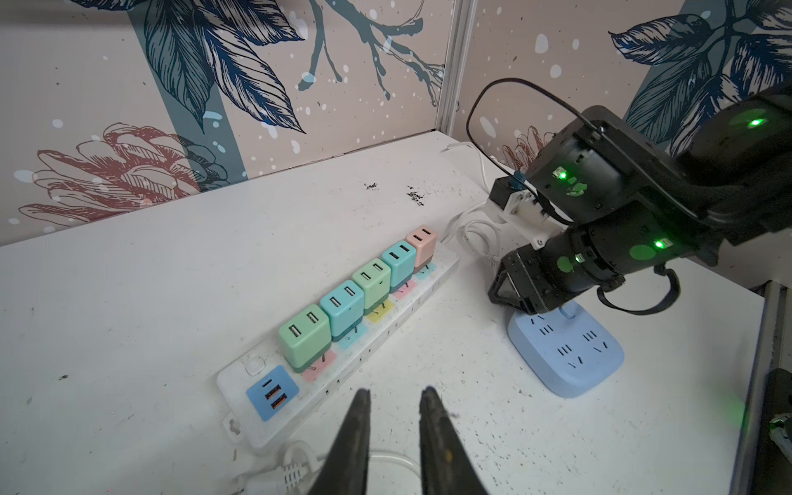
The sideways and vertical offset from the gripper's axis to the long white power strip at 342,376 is 48 mm left and 143 mm down.
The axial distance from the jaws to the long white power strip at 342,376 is 126 mm.
